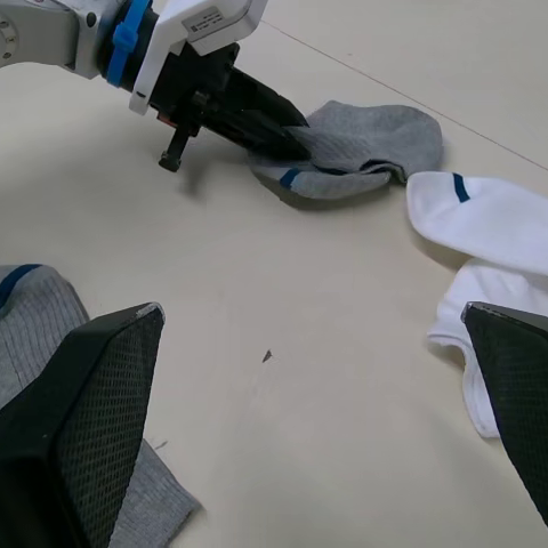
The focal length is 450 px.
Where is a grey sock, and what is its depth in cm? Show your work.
Pixel: (364, 147)
Edge pixels: (254, 171), (437, 123)
Size in the image = sqrt((437 - 254)^2 + (171 - 123)^2) = 189 px
True size ≈ 13.0 cm
Depth = focal length * true size / size in the image = 450 * 13.0 / 189 = 31.0 cm
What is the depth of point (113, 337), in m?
0.075
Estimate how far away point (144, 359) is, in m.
0.091
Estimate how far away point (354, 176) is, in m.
0.273
